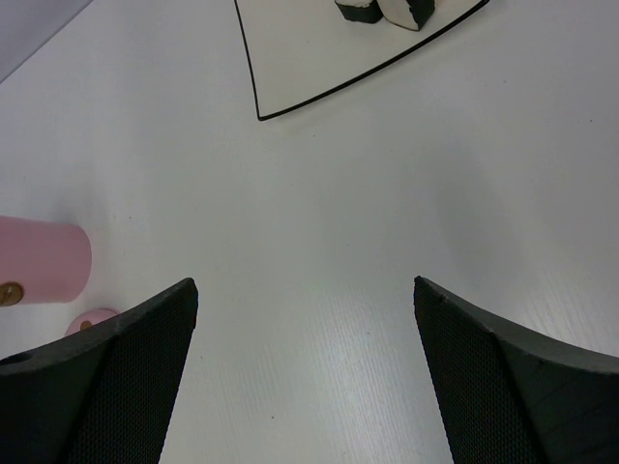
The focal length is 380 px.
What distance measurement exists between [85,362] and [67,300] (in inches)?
18.86

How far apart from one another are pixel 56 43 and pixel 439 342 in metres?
0.719

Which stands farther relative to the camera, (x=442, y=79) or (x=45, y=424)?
(x=442, y=79)

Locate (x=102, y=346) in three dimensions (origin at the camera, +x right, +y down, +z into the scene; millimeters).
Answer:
(-45, 25, 83)

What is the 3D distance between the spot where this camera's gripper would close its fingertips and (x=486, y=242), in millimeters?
189

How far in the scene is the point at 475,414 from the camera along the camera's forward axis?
0.310ft

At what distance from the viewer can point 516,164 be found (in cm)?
27.8

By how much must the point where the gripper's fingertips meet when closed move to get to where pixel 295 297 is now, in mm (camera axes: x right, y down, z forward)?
(-9, 38, 196)

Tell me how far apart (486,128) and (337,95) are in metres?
0.135

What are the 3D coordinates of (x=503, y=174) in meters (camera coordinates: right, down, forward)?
(0.146, -0.044, 0.281)

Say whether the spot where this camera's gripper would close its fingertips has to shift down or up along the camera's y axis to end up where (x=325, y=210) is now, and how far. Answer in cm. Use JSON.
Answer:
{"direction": "up", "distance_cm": 4.1}

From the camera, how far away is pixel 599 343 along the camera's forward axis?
244mm

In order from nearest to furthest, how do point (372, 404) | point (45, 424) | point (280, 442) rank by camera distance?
point (45, 424)
point (372, 404)
point (280, 442)

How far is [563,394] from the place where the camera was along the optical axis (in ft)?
0.201

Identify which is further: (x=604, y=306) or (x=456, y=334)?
(x=604, y=306)

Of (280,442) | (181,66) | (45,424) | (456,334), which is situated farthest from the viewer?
(181,66)

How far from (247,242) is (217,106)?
0.520ft

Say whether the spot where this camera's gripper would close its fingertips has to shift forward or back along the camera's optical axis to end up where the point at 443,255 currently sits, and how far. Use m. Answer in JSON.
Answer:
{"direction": "forward", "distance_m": 0.144}

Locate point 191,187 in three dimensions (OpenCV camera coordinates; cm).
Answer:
(-13.0, -5.1, 42.0)

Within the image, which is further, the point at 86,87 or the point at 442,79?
the point at 86,87

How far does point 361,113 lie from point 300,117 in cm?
6.2

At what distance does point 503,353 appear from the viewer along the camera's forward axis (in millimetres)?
80

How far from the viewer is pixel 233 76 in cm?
41.1

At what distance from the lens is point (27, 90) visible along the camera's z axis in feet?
1.993

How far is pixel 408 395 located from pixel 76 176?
0.500 meters

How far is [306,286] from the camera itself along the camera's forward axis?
34.2cm

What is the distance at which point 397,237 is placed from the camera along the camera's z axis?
31.1 centimetres
